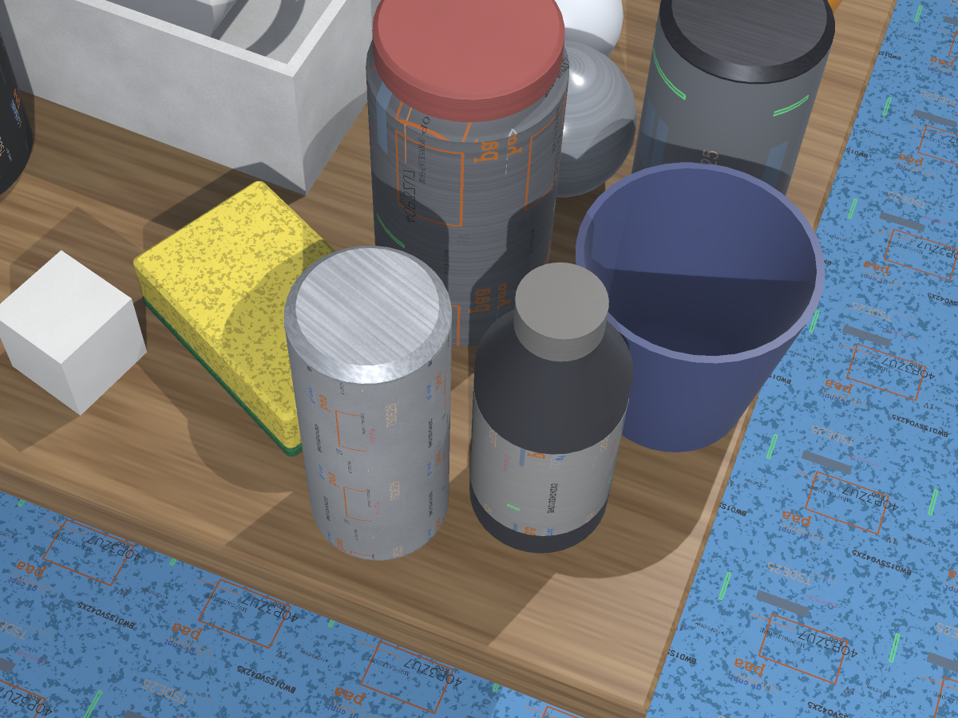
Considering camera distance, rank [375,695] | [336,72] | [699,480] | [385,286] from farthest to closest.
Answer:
[375,695] > [336,72] > [699,480] > [385,286]

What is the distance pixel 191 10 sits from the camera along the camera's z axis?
686 mm

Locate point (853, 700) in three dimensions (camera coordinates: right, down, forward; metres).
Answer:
(0.357, 0.326, 1.465)

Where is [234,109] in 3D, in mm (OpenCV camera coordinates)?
(-103, -105, 647)

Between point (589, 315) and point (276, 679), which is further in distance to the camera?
point (276, 679)

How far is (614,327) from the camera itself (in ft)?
1.748

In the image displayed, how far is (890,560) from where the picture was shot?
1.546m

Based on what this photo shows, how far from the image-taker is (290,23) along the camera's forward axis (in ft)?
2.390

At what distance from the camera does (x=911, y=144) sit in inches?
72.69

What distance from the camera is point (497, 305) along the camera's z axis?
1.997 ft

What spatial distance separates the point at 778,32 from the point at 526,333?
0.549 feet

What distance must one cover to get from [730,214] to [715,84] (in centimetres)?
5.3

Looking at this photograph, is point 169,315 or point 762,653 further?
point 762,653

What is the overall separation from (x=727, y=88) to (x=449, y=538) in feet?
0.652

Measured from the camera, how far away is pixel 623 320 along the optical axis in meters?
0.629

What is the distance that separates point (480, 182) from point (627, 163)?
0.545 ft

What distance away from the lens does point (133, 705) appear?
4.741 ft
